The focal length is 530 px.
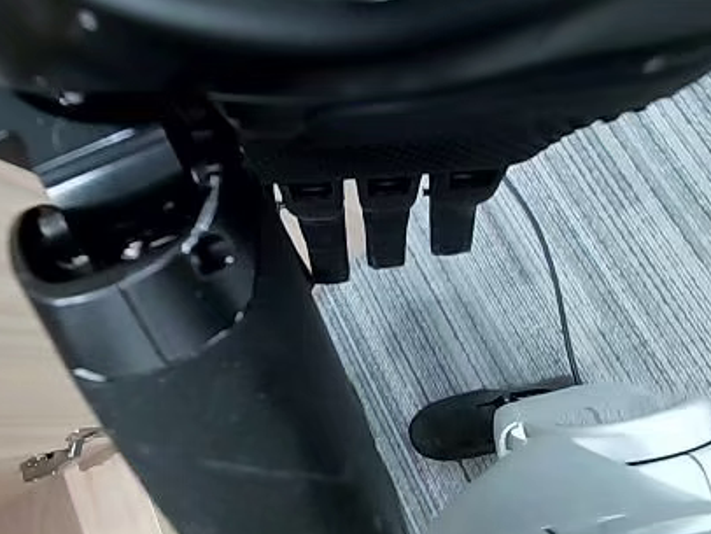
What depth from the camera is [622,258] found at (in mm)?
601

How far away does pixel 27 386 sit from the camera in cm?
35.4

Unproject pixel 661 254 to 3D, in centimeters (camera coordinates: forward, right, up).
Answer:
(59.4, 32.0, 1.1)

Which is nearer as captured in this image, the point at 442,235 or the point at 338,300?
the point at 442,235

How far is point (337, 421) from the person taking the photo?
73 mm

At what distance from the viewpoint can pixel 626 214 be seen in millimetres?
610

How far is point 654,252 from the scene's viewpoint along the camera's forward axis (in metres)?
0.59

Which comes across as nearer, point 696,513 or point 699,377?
point 696,513

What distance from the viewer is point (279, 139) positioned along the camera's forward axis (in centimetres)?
6.3

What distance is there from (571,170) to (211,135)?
0.63m

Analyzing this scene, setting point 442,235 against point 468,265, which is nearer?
point 442,235

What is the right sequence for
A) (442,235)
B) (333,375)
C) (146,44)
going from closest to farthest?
(146,44)
(333,375)
(442,235)

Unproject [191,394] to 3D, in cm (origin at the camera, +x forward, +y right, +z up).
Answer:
(6.0, -1.9, -1.5)

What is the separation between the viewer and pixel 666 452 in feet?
0.91

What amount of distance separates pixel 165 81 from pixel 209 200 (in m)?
0.01

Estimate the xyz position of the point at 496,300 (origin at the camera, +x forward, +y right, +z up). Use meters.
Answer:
(0.620, 0.159, -0.039)

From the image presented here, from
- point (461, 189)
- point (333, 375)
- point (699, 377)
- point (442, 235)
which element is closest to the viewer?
point (333, 375)

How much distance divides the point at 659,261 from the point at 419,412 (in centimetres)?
30.0

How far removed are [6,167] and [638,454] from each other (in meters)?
0.33

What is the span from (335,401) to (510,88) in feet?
0.14

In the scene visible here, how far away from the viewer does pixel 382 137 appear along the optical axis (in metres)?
0.06

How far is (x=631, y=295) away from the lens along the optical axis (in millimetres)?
590

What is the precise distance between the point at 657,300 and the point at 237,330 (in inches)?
24.38
